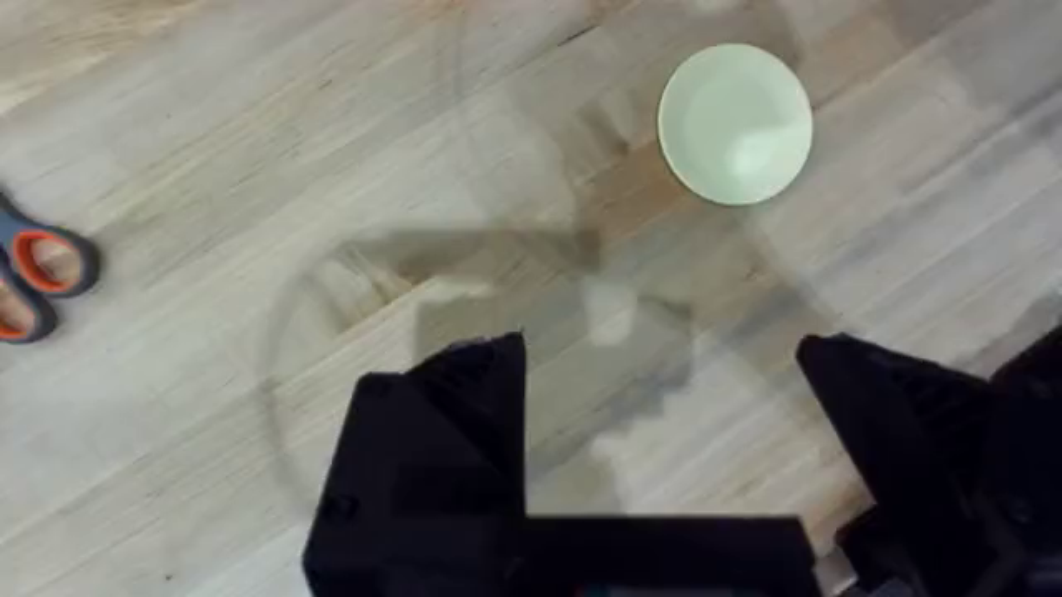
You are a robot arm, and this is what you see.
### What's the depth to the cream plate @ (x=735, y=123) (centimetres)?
Somewhere near 43.3cm.

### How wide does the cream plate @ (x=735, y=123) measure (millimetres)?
115mm or so.

